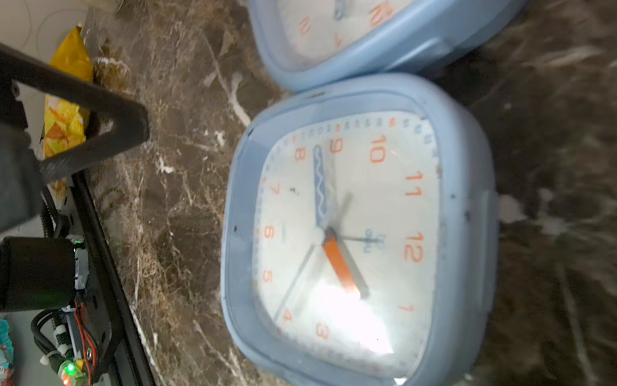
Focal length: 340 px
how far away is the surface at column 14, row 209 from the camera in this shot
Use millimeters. 60
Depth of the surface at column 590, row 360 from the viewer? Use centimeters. 9.1
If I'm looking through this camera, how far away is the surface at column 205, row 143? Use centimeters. 21.8
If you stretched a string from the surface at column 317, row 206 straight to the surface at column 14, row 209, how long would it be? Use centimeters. 8.1
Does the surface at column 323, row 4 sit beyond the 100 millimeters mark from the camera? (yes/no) yes
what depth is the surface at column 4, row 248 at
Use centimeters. 26.5
